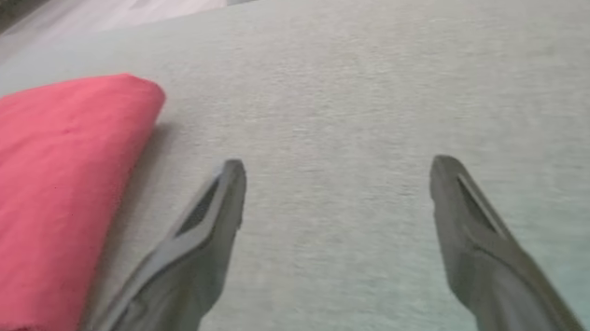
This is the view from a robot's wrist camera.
<question>Does pixel 483,101 lie farther from the camera than pixel 484,300?</question>
<answer>Yes.</answer>
<question>Determine whether pixel 455,62 is positioned at a distance of less than 4 inches from the camera.</question>
<answer>No.</answer>
<question>Which is at a greater distance from the camera, pixel 363,144 or pixel 436,307?</question>
<answer>pixel 363,144</answer>
<question>Say the depth of pixel 325,152. Measure in inches.</question>
<answer>8.1</answer>
<question>Find the distance between pixel 484,300 and pixel 325,152. Measure in inches.</question>
<answer>5.3</answer>
